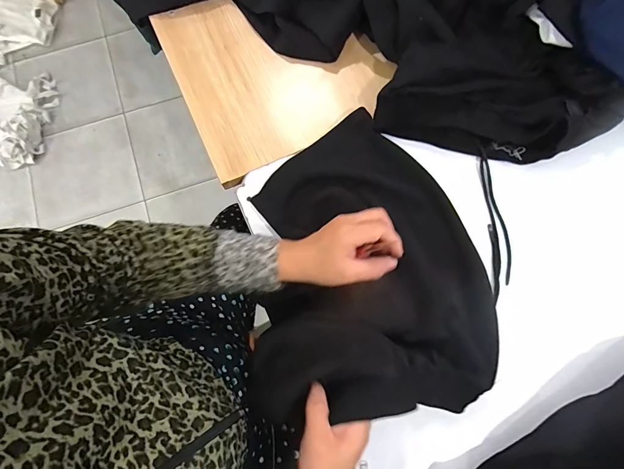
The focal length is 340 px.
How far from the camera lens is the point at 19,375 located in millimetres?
201

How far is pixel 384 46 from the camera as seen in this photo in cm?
54.2

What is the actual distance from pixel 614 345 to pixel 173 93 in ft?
4.89

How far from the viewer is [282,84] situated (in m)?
0.57

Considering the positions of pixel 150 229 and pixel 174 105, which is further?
pixel 174 105

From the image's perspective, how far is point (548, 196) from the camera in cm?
51.4

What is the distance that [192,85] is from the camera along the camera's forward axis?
57.6 centimetres

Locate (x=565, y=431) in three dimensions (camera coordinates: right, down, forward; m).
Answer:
(0.292, 0.227, 0.397)

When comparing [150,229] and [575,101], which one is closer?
[150,229]

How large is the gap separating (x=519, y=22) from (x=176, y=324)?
25.49 inches

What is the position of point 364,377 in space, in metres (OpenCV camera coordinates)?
(0.053, 0.144, 0.349)

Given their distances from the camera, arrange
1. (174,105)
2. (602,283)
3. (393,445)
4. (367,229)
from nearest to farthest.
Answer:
(367,229)
(393,445)
(602,283)
(174,105)

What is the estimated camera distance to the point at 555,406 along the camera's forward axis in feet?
1.42

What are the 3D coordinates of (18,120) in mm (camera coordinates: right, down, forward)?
(-1087, -420, 1278)

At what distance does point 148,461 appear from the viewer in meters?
0.25

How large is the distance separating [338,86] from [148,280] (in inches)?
16.42

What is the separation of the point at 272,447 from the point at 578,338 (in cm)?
43.4

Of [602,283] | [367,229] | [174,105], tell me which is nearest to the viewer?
[367,229]

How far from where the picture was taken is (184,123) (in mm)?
1338

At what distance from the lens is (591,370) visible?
444 millimetres

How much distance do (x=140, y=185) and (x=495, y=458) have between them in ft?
4.38

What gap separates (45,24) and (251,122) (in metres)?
1.45

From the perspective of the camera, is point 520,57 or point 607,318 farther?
point 520,57
